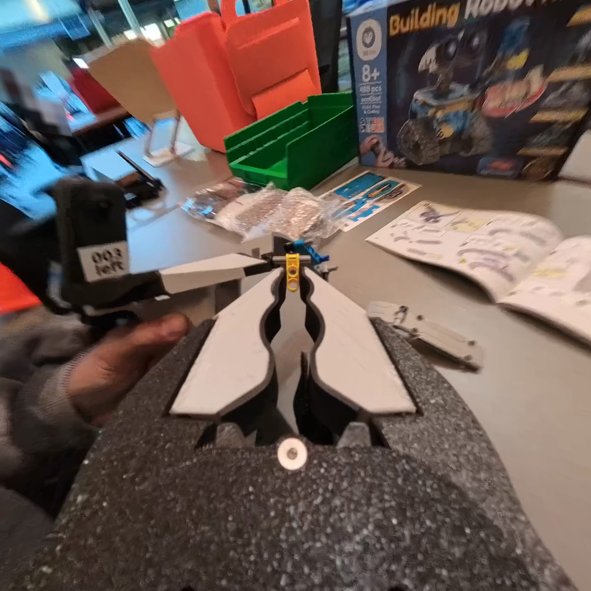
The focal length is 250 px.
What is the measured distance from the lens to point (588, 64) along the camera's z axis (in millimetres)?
270

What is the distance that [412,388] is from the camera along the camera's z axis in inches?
2.71

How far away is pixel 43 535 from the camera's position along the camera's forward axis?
0.16 m

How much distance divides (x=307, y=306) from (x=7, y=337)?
265mm

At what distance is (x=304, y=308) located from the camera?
0.31 meters

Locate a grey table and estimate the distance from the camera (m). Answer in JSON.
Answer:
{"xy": [528, 416], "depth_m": 0.190}

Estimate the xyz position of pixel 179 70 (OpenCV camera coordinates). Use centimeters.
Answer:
(-29.9, -58.0, 63.8)

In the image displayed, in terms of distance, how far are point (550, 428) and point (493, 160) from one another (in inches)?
15.24

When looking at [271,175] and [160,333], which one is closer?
[160,333]

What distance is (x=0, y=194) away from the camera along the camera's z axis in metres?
3.16

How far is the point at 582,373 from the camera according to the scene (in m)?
0.20

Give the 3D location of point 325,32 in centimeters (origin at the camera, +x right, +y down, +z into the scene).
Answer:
(11.7, -103.2, 97.4)

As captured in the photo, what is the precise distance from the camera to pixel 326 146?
0.49 m

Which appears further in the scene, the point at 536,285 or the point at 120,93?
the point at 120,93

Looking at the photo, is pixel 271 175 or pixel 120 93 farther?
pixel 120 93

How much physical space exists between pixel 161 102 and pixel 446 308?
1.18 m

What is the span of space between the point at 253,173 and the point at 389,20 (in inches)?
12.20

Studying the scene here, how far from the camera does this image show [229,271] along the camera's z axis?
0.482 ft

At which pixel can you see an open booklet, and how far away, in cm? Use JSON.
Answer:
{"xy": [499, 256], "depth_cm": 27.0}
